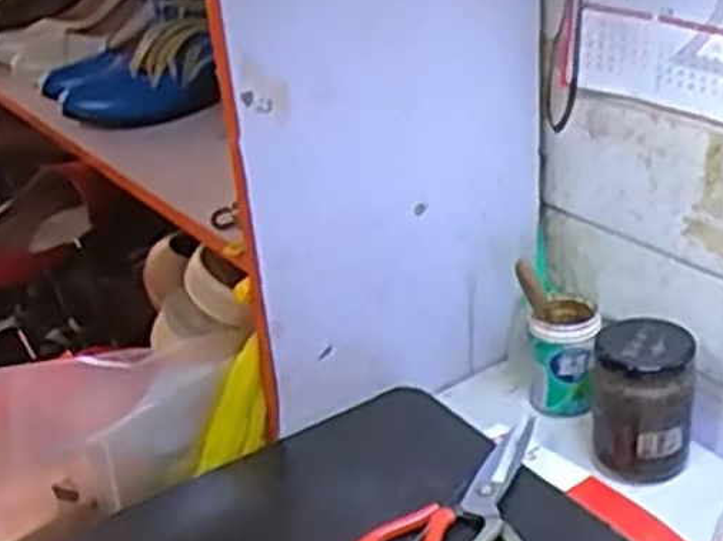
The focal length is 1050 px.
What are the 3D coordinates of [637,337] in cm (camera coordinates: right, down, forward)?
(18.5, 4.5, 69.3)

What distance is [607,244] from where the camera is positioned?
805mm

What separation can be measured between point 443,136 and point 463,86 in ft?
0.12

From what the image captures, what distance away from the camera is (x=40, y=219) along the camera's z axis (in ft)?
3.31

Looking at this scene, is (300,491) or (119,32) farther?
(119,32)

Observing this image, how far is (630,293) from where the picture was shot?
790mm

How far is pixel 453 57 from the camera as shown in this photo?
0.73 m

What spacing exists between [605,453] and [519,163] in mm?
229

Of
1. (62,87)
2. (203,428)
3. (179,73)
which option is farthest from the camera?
(62,87)

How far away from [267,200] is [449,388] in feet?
0.79

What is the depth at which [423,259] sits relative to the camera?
79.5 centimetres

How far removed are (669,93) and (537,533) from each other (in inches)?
12.06

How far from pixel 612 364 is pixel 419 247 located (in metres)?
0.18

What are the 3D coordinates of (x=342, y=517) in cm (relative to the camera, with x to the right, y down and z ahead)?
(-1.3, 16.2, 67.3)

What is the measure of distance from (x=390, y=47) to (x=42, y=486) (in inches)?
15.30

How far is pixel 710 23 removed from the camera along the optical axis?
65.7 cm

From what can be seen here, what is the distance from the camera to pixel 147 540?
2.285 feet

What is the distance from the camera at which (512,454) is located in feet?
2.29

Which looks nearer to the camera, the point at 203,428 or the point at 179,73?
the point at 203,428

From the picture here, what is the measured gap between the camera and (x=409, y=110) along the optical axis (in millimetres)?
735

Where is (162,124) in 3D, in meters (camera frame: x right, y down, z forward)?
(-0.188, -0.136, 1.012)

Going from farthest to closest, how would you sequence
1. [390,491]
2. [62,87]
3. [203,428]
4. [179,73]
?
[62,87] → [179,73] → [203,428] → [390,491]

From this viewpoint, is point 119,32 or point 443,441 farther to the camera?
point 119,32
